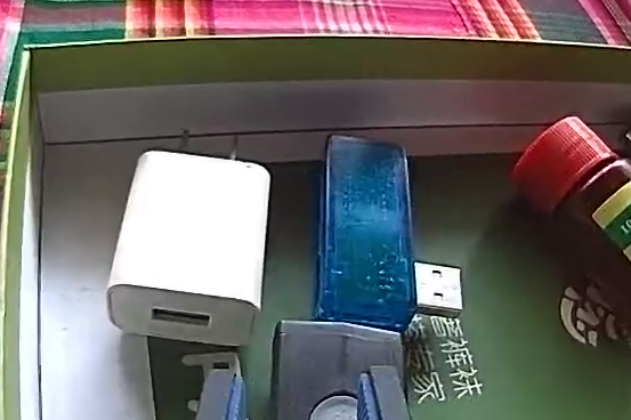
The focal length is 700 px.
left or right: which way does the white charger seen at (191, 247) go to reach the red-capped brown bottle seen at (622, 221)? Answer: Right
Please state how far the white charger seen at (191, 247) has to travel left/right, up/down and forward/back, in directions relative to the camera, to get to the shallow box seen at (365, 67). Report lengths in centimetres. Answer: Right: 4.2 centimeters, up: 4.7 centimeters and forward: 4.0 centimeters
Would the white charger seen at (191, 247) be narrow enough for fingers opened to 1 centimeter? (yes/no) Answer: No
